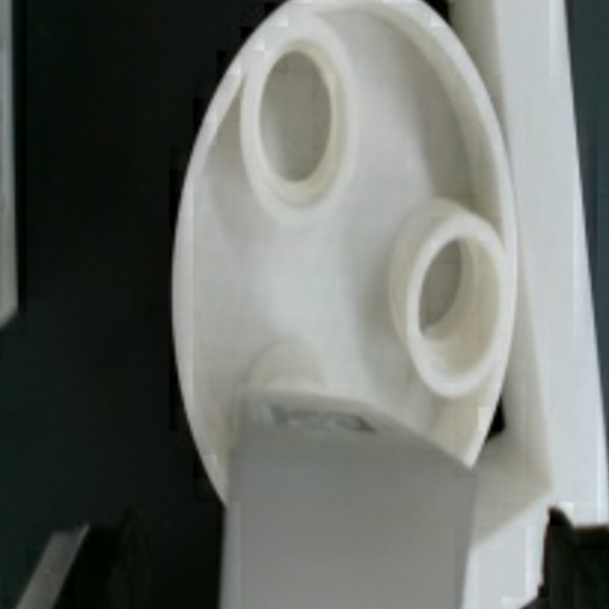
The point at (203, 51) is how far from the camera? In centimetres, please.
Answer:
15.0 cm.
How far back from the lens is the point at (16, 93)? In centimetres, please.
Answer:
14.6 cm.
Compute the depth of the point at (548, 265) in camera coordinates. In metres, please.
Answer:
0.141 m.
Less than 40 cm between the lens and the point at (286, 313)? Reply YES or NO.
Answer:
YES.
